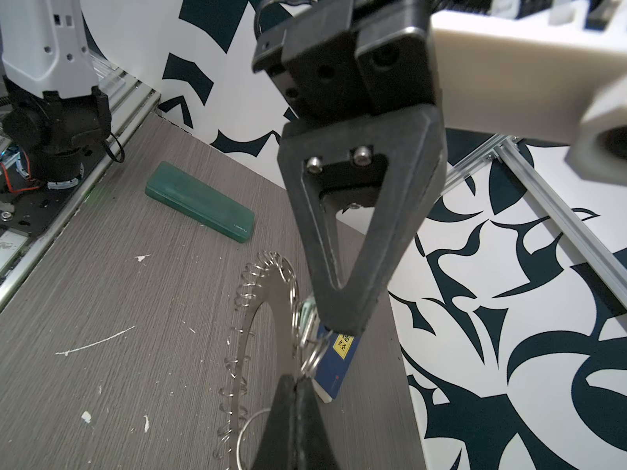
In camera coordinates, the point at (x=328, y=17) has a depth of 8.8 cm.
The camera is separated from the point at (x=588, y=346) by 46.5 cm.
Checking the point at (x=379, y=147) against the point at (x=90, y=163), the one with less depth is the point at (x=379, y=147).
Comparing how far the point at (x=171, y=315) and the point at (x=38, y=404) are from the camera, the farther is the point at (x=171, y=315).
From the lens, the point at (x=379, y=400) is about 54.2 cm away.
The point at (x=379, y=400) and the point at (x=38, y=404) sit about 52.9 cm from each other.
